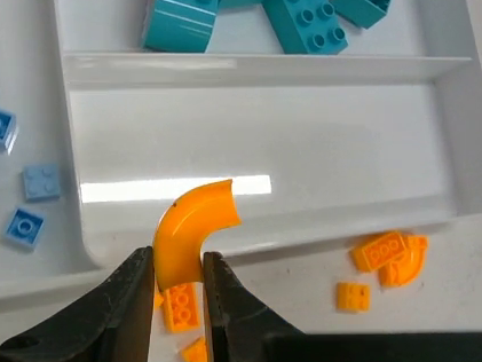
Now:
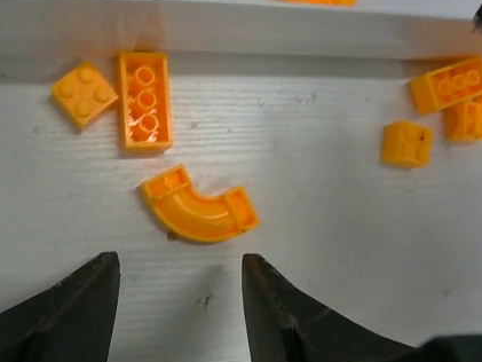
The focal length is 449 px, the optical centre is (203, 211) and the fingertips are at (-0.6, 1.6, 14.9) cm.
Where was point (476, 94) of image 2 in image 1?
[397, 255]
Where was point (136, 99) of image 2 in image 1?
[175, 299]
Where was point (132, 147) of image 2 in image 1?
[174, 327]
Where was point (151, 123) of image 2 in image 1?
[186, 314]
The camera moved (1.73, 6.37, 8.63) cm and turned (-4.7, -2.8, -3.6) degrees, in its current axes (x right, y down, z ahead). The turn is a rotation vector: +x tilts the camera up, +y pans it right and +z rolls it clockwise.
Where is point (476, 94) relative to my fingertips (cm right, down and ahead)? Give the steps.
Same point in image 1: (397, 255)
Lens distortion: small
Corrected for the turn = (397, 255) rotated by (4.7, 2.8, 3.6) degrees = (420, 232)
Disparity in y = 232 - 94 = 138 px
Pixels from centre = 232 - 211 = 21 px
Depth = (focal length × move down - pixels from centre × move ahead) / disparity = (449 × 6.37 - 21 × 8.63) / 138 = (2860.13 - 181.23) / 138 = 2678.9 / 138 = 19.4 cm
Right of the camera ≈ 12.0 cm
Down from the camera ≈ -5.1 cm
Offset = (right, down, depth) - fingertips = (12.0, -5.1, 19.4) - (-0.6, 1.6, 14.9) = (12.6, -6.7, 4.5) cm
Between the fingers? no
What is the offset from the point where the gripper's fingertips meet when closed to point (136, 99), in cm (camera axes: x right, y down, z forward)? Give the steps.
Same point in image 1: (175, 299)
Lens distortion: small
Corrected for the turn = (175, 299) rotated by (4.7, 2.8, 3.6) degrees = (193, 260)
Disparity in y = 260 - 99 = 161 px
Pixels from centre = 260 - 211 = 49 px
Depth = (focal length × move down - pixels from centre × move ahead) / disparity = (449 × 6.37 - 49 × 8.63) / 161 = (2860.13 - 422.87) / 161 = 2437.26 / 161 = 15.1 cm
Right of the camera = (x - centre x) × depth / focal length = (136 - 203) × 15.1 / 449 = -2.3 cm
Down from the camera = (y - centre y) × depth / focal length = (99 - 211) × 15.1 / 449 = -3.8 cm
Offset = (right, down, depth) - fingertips = (-2.3, -3.8, 15.1) - (-0.6, 1.6, 14.9) = (-1.7, -5.4, 0.2) cm
Between the fingers? no
